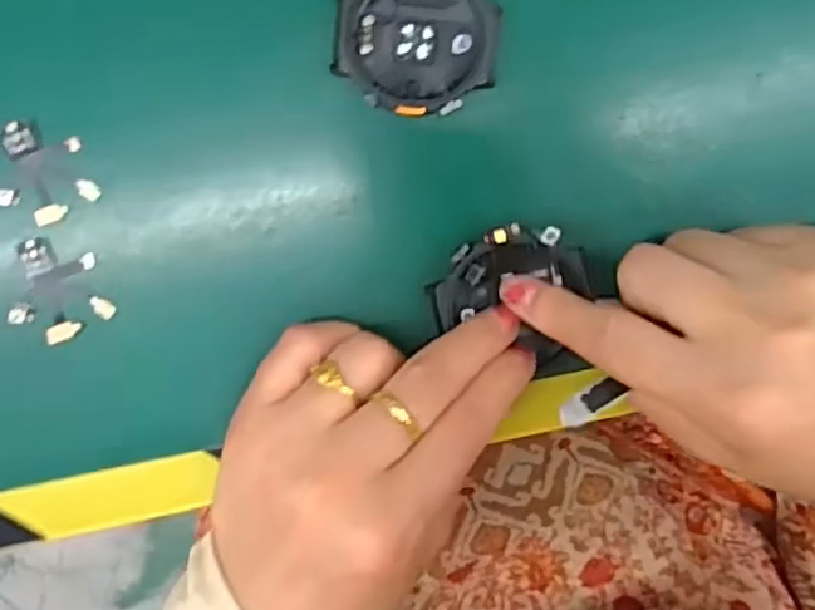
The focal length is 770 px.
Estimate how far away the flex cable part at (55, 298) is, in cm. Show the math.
Opposite edges: (7, 311), (117, 311)
True size: about 3.7 cm
Apparent size = 117 - 7 = 110 px
Distance = focal length * true size / apparent size = 770 * 3.7 / 110 = 25.9 cm
